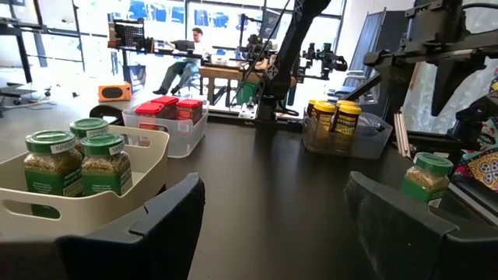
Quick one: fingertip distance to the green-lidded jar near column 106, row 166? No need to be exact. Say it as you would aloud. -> two hundred seventy-four millimetres
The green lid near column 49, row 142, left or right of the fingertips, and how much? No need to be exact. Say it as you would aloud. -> left two hundred thirty-eight millimetres
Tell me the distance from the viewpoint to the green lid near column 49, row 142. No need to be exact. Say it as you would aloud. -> two hundred eighty-one millimetres
